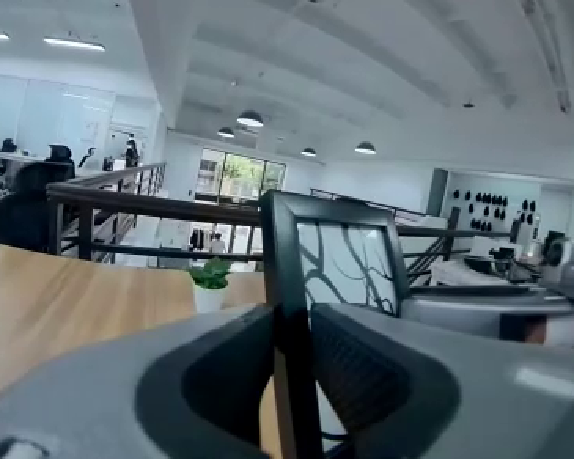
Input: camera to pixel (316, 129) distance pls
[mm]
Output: 7038 mm.
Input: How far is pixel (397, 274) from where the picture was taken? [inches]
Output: 6 in.
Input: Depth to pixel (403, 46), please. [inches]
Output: 118 in.
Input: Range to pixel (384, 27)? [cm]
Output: 265 cm.
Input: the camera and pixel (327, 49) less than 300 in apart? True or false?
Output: True.
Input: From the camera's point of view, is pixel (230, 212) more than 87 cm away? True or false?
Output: True.
